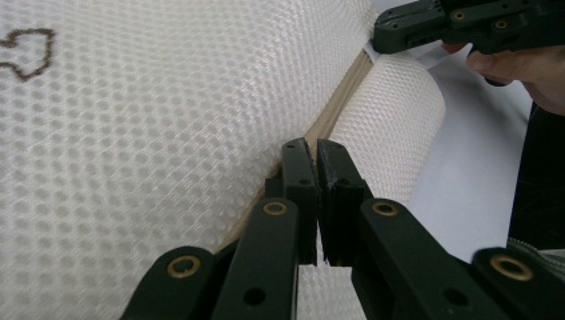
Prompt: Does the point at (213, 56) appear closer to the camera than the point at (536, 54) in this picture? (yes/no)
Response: Yes

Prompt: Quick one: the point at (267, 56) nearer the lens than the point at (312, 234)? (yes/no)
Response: No

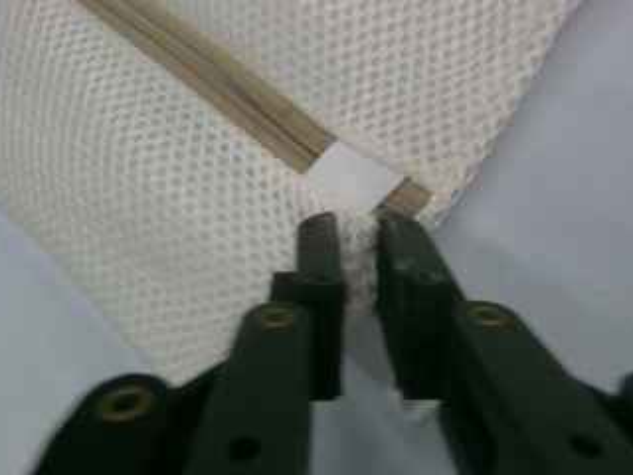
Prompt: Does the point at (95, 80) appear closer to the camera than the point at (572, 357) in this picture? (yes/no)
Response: No

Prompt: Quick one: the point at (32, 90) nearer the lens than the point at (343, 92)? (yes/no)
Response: No

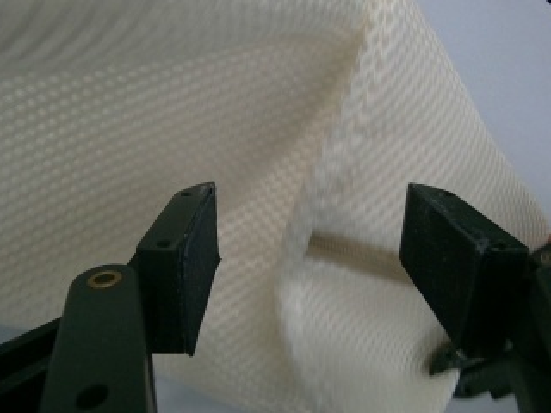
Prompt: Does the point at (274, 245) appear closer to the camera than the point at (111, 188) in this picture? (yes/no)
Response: No

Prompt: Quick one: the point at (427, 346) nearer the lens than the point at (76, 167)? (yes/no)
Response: No

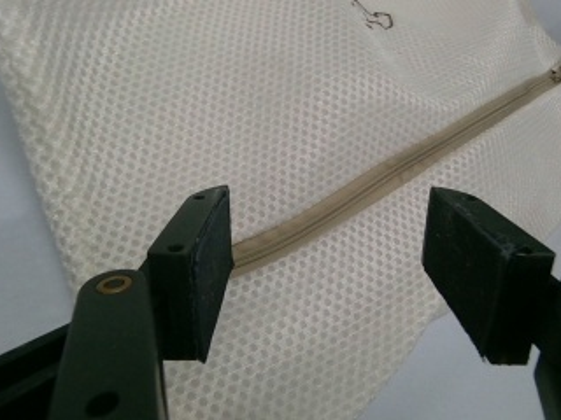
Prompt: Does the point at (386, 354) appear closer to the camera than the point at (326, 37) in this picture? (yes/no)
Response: Yes

